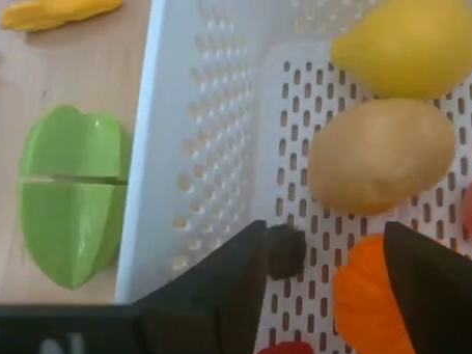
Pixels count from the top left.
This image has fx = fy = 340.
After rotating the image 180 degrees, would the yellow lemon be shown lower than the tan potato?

yes

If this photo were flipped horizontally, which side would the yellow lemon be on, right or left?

left

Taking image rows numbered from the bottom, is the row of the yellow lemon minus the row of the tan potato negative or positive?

positive

